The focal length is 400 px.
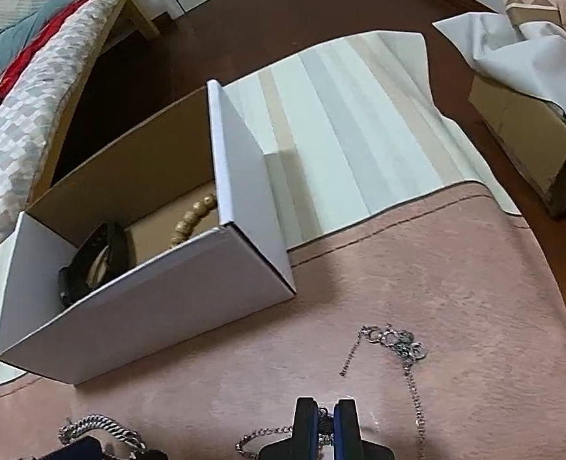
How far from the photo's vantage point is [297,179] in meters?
0.26

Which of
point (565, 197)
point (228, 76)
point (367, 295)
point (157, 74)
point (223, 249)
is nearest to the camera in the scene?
point (223, 249)

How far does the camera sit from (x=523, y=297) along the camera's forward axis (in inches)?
6.34

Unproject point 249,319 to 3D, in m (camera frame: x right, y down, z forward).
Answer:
(-0.019, 0.048, 0.215)

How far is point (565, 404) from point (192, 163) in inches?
10.38

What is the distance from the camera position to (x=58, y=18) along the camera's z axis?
1233 millimetres

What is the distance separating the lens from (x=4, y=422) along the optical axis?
264 mm

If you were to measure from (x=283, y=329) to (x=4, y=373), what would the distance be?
286 millimetres

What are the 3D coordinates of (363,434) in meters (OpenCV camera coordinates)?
(0.035, 0.089, 0.158)

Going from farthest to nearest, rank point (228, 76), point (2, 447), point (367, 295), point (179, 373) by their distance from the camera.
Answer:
point (228, 76), point (2, 447), point (179, 373), point (367, 295)

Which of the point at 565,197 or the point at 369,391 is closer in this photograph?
the point at 369,391

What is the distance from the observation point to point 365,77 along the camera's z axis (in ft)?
0.96

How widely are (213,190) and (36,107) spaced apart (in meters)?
0.70

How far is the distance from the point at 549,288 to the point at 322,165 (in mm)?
154

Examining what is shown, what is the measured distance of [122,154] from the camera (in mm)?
257

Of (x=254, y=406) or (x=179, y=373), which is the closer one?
(x=254, y=406)

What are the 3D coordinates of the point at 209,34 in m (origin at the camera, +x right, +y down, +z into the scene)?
(-0.342, -0.891, 1.647)

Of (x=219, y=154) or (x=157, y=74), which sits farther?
(x=157, y=74)

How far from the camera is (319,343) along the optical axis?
0.626ft

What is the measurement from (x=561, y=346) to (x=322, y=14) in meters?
1.49

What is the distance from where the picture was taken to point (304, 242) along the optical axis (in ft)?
0.75

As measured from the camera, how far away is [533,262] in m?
0.18

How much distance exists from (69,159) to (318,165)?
63.70 inches
